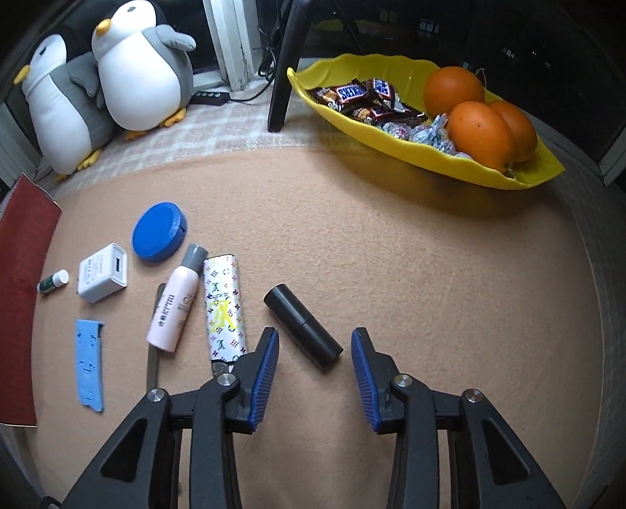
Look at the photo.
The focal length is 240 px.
The black tube located at (303, 325) or point (407, 392): which one is nearer the camera? Return JSON. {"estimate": "point (407, 392)"}
Point (206, 296) to point (407, 392), how far in inches? Return JSON. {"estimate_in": 4.9}
In terms of depth, which comes first from the camera: point (178, 163) or point (148, 209)? Return JSON. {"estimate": "point (148, 209)"}
Estimate depth: the tabletop located at (391, 255). (Unit: inches) Return JSON. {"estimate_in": 6.3}
